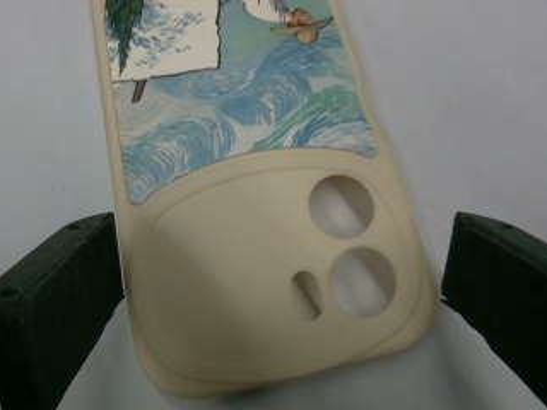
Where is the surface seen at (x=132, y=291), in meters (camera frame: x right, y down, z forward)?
(-0.034, 0.021, 0.086)

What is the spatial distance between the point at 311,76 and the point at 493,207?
2.77 inches

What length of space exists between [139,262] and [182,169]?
0.024m

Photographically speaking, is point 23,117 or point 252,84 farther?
point 23,117

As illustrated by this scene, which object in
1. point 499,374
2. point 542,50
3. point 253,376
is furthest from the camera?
point 542,50

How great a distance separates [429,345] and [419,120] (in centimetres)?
7.1

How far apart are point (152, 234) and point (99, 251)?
13 millimetres

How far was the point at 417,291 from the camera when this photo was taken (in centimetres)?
9.1

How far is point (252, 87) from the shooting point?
97 millimetres

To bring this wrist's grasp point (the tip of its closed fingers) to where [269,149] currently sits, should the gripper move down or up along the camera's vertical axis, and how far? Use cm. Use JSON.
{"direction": "up", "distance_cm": 2.0}

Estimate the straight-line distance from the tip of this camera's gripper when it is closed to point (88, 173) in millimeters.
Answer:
63

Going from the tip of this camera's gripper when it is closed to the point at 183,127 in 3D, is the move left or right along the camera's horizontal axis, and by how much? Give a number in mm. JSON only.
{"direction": "left", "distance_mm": 24}

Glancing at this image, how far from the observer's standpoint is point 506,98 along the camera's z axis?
5.09 inches

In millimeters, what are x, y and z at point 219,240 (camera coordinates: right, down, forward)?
(-13, 8, 86)

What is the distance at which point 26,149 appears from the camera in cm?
11.7

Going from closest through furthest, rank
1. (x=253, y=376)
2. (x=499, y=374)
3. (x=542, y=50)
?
(x=253, y=376) → (x=499, y=374) → (x=542, y=50)

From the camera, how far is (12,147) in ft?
0.384

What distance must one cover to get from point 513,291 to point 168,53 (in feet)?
0.326

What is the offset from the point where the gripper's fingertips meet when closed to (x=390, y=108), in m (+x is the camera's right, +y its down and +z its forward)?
(0.037, -0.038, 0.013)

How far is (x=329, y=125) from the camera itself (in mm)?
97

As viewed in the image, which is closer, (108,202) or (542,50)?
(108,202)

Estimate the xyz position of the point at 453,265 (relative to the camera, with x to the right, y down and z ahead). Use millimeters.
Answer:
(41, 14, 87)

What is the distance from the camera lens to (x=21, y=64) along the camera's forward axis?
0.409ft

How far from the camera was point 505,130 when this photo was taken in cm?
12.6

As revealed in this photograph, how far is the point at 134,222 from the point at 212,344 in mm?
34

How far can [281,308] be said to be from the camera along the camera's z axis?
8.5cm
